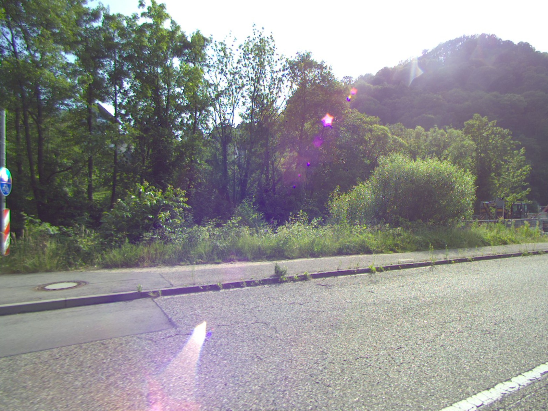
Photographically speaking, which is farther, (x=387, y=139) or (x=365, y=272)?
(x=387, y=139)

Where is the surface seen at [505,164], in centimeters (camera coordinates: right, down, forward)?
(3571, -614, 5163)

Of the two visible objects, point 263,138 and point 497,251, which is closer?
point 497,251

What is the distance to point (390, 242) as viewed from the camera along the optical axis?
11.0m

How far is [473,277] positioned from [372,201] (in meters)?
7.35

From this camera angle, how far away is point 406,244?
11094 millimetres

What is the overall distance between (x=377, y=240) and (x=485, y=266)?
10.0 ft

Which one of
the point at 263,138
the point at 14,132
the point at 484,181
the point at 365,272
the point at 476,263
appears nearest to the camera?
the point at 365,272

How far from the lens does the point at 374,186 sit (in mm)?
16150

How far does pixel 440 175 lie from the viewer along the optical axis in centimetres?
1519

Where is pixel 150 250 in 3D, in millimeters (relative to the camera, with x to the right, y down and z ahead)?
(-2964, 1047, 8110)

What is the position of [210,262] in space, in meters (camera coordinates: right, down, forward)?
(-1.48, 1.29, 7.94)

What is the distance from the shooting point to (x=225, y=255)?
27.8 ft

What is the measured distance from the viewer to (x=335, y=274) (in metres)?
7.21

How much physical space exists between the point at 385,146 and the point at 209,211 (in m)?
19.2

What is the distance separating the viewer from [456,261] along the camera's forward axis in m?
9.33

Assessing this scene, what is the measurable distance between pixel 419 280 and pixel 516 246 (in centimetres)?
719

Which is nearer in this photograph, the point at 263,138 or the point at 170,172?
the point at 170,172

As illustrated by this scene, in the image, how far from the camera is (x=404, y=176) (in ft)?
51.9

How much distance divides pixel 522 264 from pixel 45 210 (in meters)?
18.6

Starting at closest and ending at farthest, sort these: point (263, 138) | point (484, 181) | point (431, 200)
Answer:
point (431, 200), point (263, 138), point (484, 181)

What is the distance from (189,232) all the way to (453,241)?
30.8ft

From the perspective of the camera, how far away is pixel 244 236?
9294mm
